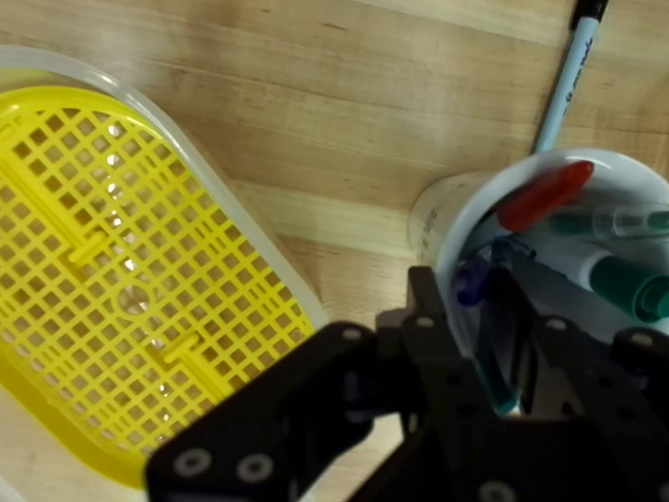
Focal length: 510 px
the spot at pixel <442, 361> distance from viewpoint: 103 mm
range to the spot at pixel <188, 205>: 279 mm
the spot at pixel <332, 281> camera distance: 299 mm
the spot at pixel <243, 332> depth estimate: 295 mm
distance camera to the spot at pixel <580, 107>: 278 mm
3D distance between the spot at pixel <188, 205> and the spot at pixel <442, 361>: 208 mm
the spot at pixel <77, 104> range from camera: 269 mm
